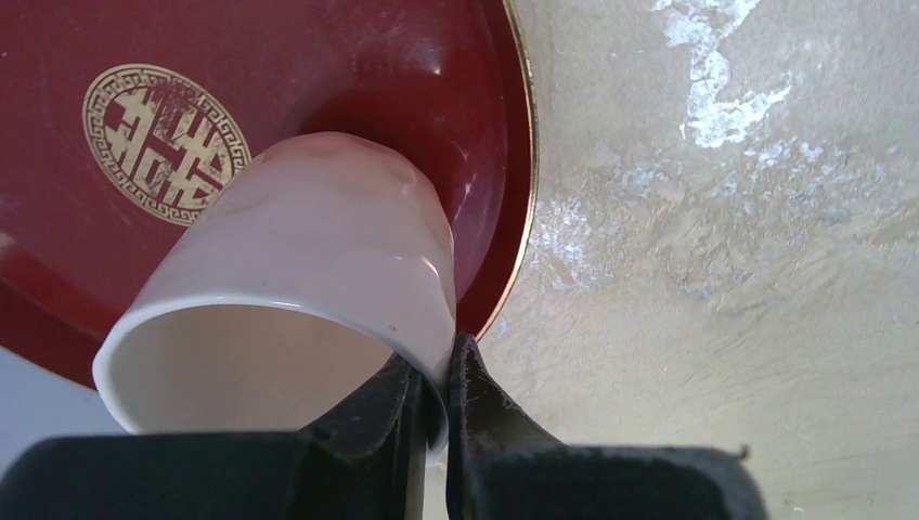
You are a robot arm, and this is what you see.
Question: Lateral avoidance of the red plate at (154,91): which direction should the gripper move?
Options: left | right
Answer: right

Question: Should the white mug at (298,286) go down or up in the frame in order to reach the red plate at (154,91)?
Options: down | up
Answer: up

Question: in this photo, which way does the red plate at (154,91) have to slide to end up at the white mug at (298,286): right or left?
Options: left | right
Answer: right

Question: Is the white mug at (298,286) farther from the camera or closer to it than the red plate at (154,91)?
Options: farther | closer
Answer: closer

